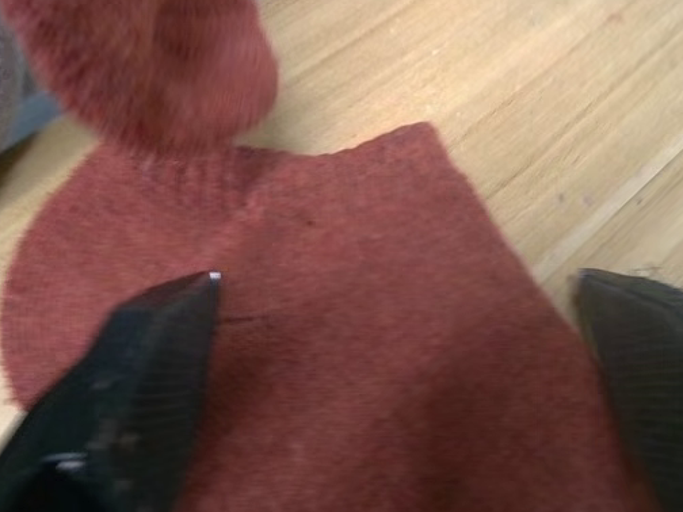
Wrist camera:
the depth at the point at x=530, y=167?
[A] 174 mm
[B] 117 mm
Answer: [B] 117 mm
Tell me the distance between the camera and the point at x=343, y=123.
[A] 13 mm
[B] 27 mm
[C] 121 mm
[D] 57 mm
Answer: [C] 121 mm
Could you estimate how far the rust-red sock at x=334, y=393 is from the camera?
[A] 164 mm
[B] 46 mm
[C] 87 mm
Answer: [C] 87 mm
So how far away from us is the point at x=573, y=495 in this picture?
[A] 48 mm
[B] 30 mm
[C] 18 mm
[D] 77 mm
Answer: [D] 77 mm
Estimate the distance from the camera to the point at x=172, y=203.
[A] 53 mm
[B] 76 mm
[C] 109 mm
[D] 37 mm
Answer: [C] 109 mm
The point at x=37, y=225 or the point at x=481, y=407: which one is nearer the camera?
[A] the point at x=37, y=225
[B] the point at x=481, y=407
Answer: [B] the point at x=481, y=407
